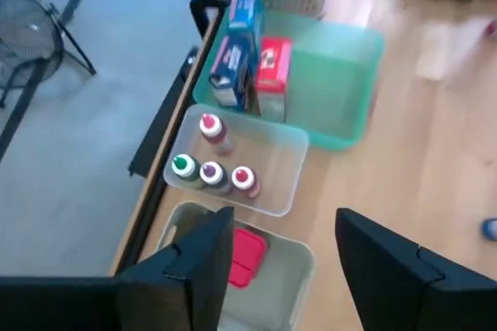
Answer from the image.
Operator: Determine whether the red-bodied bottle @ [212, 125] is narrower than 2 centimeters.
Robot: No.
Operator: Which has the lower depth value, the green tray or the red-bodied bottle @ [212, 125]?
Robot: The red-bodied bottle.
